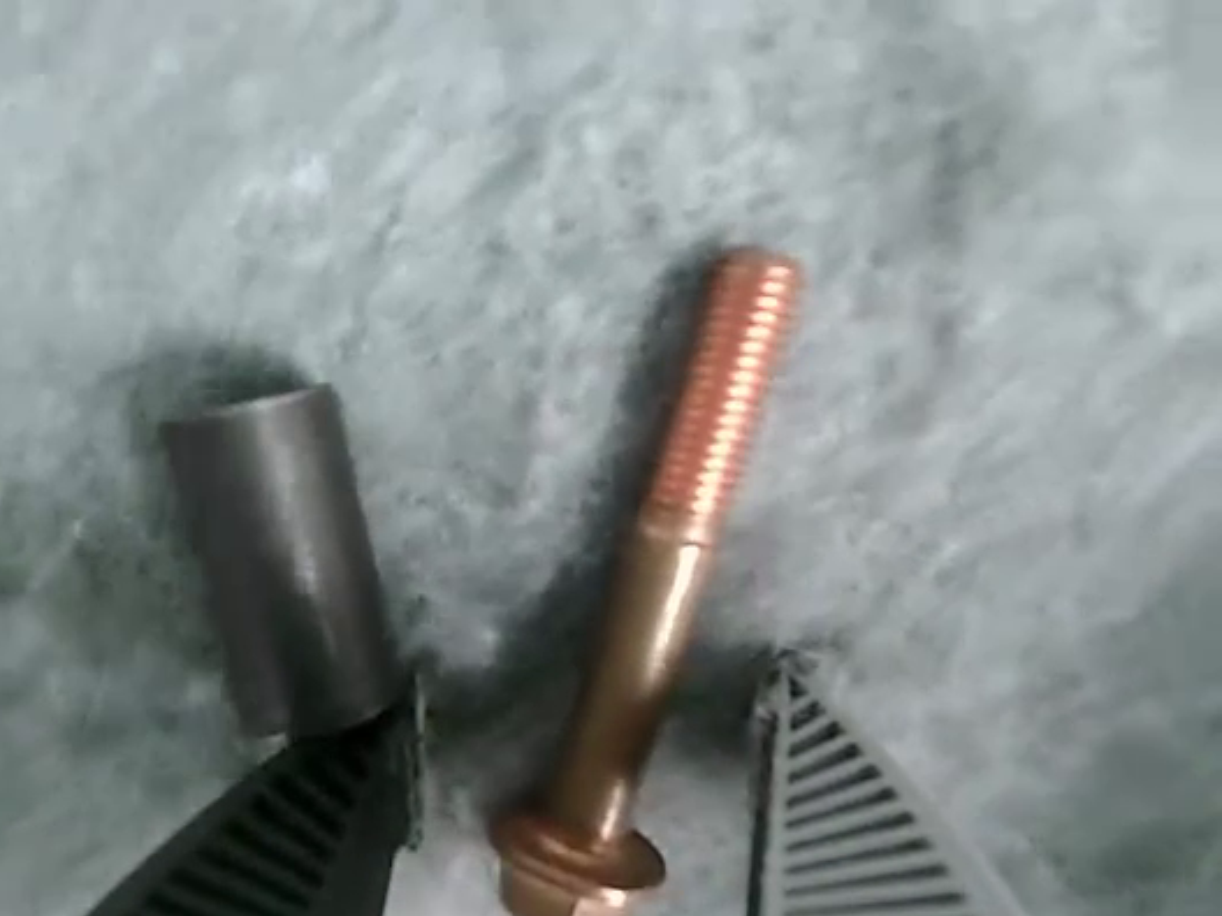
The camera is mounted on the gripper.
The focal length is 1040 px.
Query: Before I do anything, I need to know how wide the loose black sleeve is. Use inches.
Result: 0.7 inches
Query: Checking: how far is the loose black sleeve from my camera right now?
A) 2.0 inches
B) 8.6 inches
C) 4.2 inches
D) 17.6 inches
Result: C
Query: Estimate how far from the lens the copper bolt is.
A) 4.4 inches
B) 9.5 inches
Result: A
